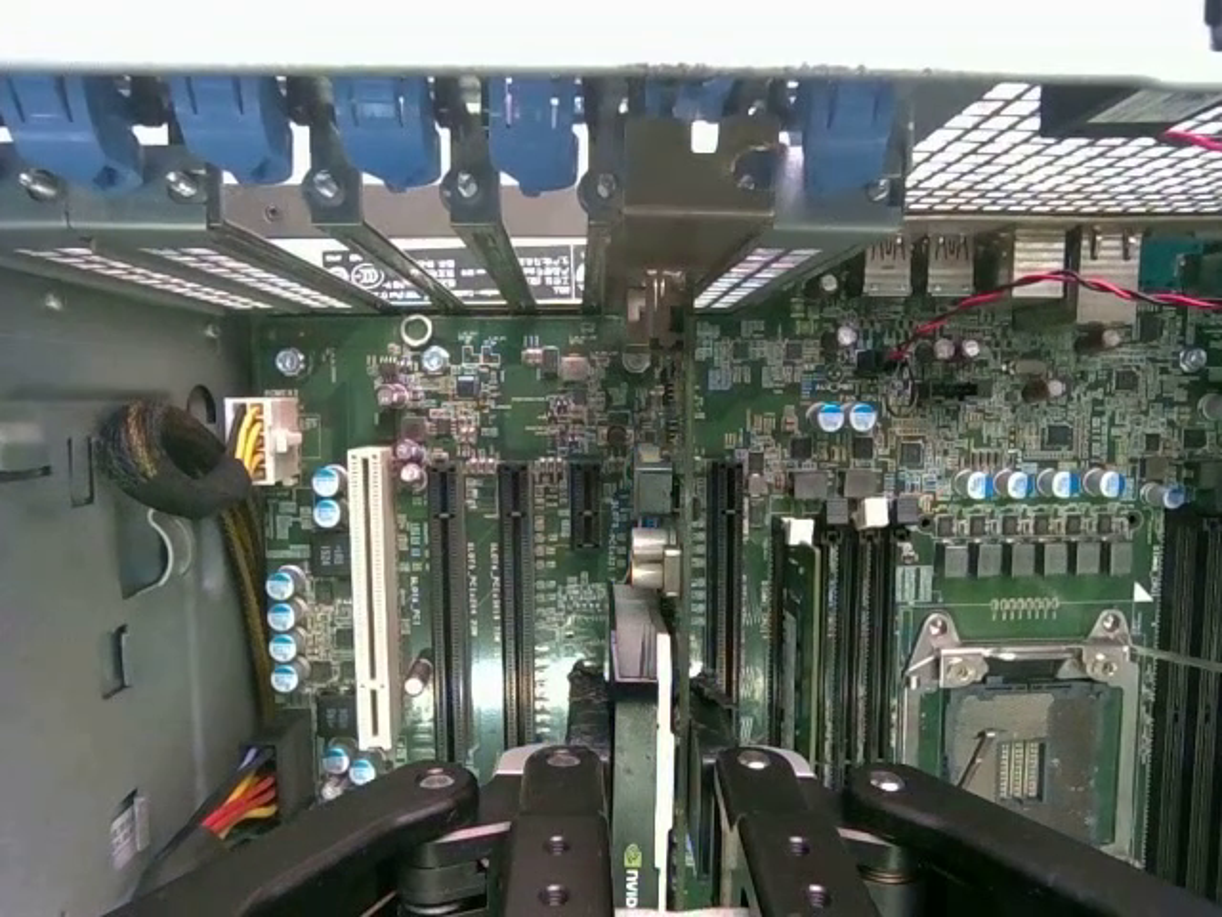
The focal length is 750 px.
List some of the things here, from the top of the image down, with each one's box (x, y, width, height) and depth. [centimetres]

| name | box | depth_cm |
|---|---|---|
| blue plastic clip | [0, 75, 143, 120] | 9.4 |
| blue plastic clip | [168, 76, 124, 107] | 9.5 |
| blue plastic clip | [332, 76, 109, 115] | 9.5 |
| blue plastic clip | [487, 78, 92, 119] | 9.8 |
| blue plastic clip | [798, 80, 97, 117] | 9.8 |
| green motherboard | [256, 294, 966, 568] | 22.4 |
| white power connector | [225, 397, 77, 88] | 19.8 |
| black cable bundle | [99, 401, 176, 321] | 15.7 |
| white PCI slot | [348, 447, 55, 304] | 21.0 |
| black expansion slot | [705, 460, 40, 243] | 22.1 |
| black expansion slot | [569, 460, 34, 90] | 21.6 |
| black expansion slot | [498, 462, 37, 285] | 21.4 |
| black expansion slot | [428, 464, 44, 298] | 21.3 |
| black expansion slot | [1146, 510, 76, 392] | 23.8 |
| silver capacitor | [265, 565, 42, 37] | 21.4 |
| silver capacitor | [267, 629, 40, 34] | 21.5 |
| silver capacitor | [271, 657, 38, 36] | 21.6 |

